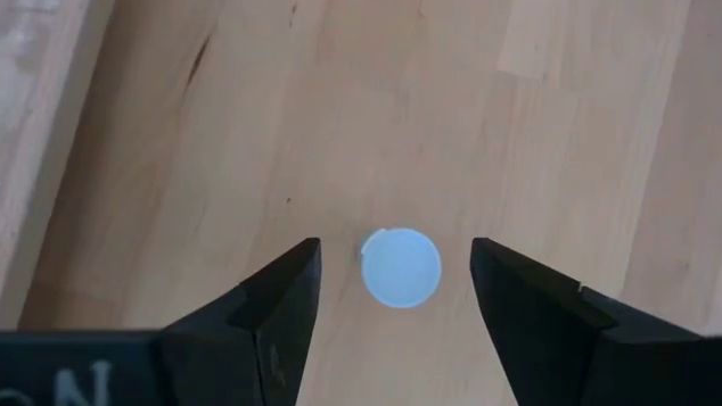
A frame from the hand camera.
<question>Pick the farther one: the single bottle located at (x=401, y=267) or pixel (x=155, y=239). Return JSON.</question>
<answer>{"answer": "pixel (x=155, y=239)"}</answer>
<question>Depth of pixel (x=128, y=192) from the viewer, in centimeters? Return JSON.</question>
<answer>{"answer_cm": 17}</answer>
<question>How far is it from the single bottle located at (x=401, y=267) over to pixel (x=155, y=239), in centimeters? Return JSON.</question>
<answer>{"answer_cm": 12}</answer>
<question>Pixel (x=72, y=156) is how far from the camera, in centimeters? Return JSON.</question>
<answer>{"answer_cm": 17}</answer>
